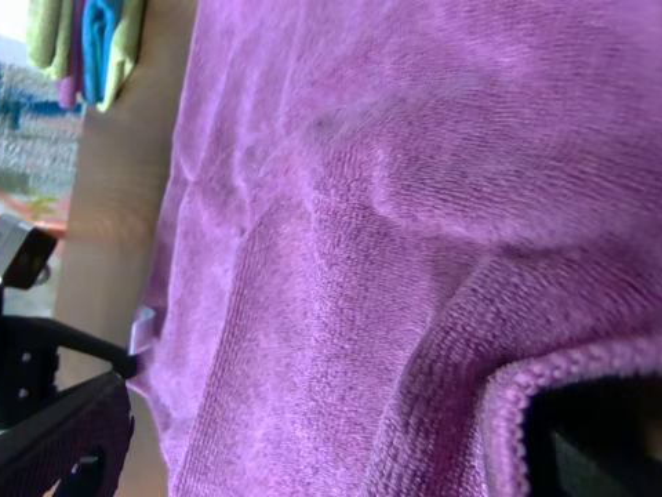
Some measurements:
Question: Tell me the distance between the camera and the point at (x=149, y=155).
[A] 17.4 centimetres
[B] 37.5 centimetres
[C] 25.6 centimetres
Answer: [B]

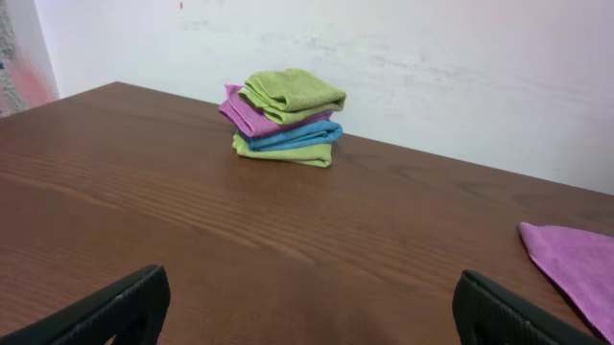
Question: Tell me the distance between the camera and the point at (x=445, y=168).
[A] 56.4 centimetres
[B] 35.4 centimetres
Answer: [A]

